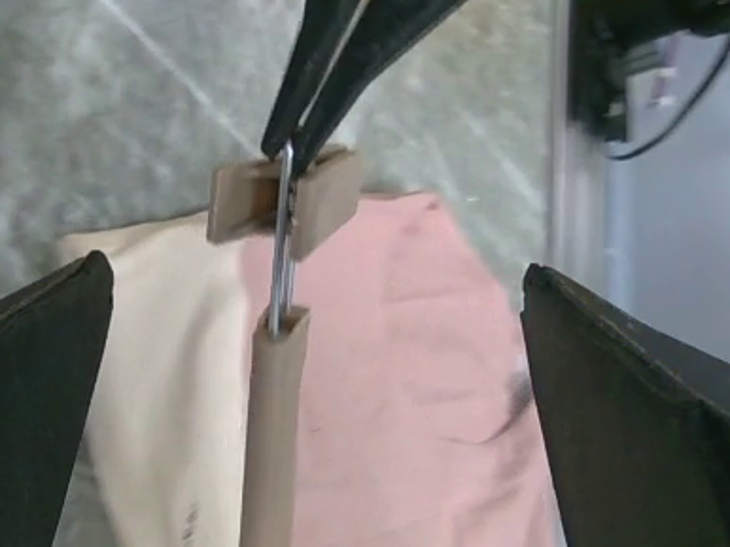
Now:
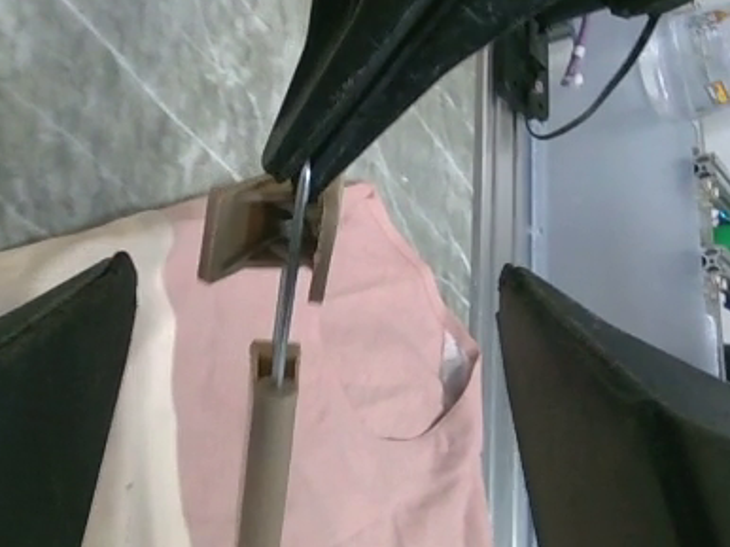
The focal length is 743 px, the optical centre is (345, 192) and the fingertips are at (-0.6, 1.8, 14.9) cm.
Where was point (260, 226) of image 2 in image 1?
[267, 200]
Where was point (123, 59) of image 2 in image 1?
[202, 95]
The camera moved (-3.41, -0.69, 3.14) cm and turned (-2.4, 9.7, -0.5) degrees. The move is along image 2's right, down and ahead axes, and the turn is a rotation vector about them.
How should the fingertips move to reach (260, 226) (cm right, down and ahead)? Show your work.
In image 1: (267, 200)
Lens distortion: small
Without the rotation = (267, 200) rotated by (2.4, -9.7, 0.5) degrees = (136, 167)
Disparity in x = 136 - 260 = -124 px
Pixels from centre = 136 - 345 = -209 px
Depth = (focal length * move right - pixels from centre * move ahead) / disparity = (743 * (-3.41) - (-209) * 3.14) / (-124) = (-2533.63 - (-656.26)) / (-124) = -1877.37 / (-124) = 15.1 cm
Right of the camera = (x - centre x) * depth / focal length = (260 - 345) * 15.1 / 743 = -1.7 cm
Down from the camera = (y - centre y) * depth / focal length = (226 - 192) * 15.1 / 743 = 0.7 cm
Offset = (right, down, depth) - fingertips = (-1.7, 0.7, 15.1) - (-0.6, 1.8, 14.9) = (-1.1, -1.1, 0.2) cm
Between the fingers? maybe
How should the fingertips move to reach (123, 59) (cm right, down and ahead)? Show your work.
In image 1: (202, 95)
Lens distortion: small
Without the rotation = (202, 95) rotated by (2.4, -9.7, 0.5) degrees = (65, 56)
Disparity in x = 65 - 123 = -58 px
Pixels from centre = 65 - 345 = -280 px
Depth = (focal length * move right - pixels from centre * move ahead) / disparity = (743 * (-3.41) - (-280) * 3.14) / (-58) = (-2533.63 - (-879.2)) / (-58) = -1654.43 / (-58) = 28.5 cm
Right of the camera = (x - centre x) * depth / focal length = (123 - 345) * 28.5 / 743 = -8.5 cm
Down from the camera = (y - centre y) * depth / focal length = (59 - 192) * 28.5 / 743 = -5.1 cm
Offset = (right, down, depth) - fingertips = (-8.5, -5.1, 28.5) - (-0.6, 1.8, 14.9) = (-7.9, -6.9, 13.6) cm
Between the fingers? no
